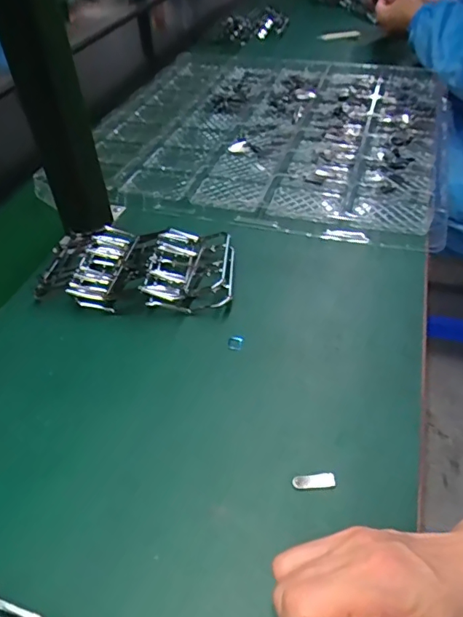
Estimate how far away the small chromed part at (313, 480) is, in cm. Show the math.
Endpoints: (291, 483), (335, 480)
Physical span ≈ 3.0 cm
Span in pixels = √((335 − 291)² + (483 − 480)²) = 44 px
Focal length ≈ 480 px
Distance = focal length × physical span ÷ span in pixels = 480 × 3.0 ÷ 44 = 32.7 cm
